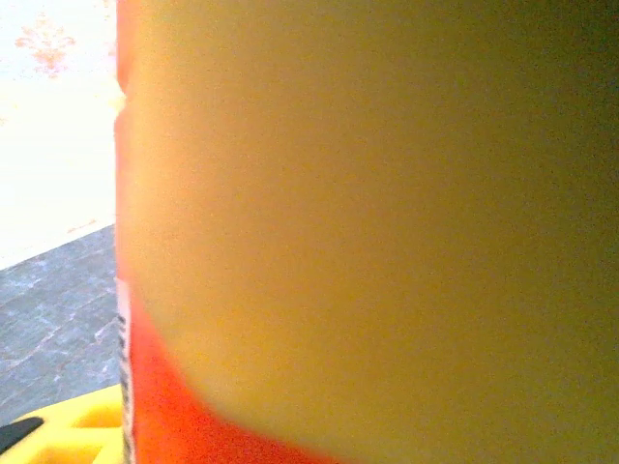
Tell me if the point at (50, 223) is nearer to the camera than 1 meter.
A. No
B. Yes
B. Yes
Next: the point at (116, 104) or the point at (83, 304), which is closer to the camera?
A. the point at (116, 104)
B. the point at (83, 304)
B. the point at (83, 304)
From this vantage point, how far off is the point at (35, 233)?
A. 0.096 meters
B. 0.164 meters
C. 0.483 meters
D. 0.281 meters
C. 0.483 meters
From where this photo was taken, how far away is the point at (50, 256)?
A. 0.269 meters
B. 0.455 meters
B. 0.455 meters
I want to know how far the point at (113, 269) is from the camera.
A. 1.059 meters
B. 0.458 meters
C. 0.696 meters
B. 0.458 meters
